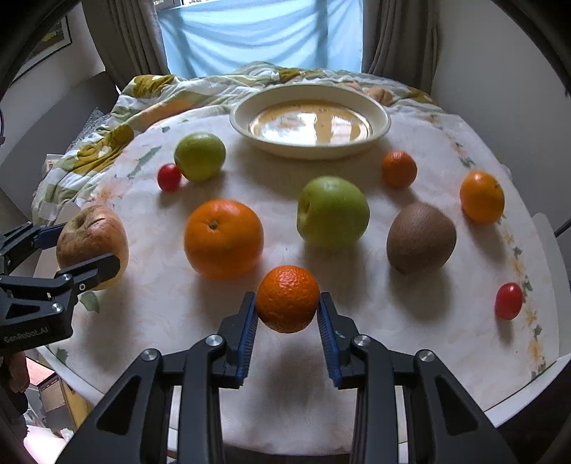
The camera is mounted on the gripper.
Query: Please tell me the depth of pixel [250, 62] as seen from the camera. I need it in centimeters.
Result: 96.7 cm
Query: I want to know how far pixel [454, 133] is from the camera. I need it in centimeters.
Result: 26.5 cm
Query: distance from camera to pixel [322, 397] in centimeters?
Result: 11.2 cm
Query: pixel [197, 121] vs pixel [334, 242], which is further away
Result: pixel [197, 121]
Query: Kindly provide the distance between pixel [322, 397] and pixel [454, 133]. I need it in centimeters.
Result: 43.1 cm
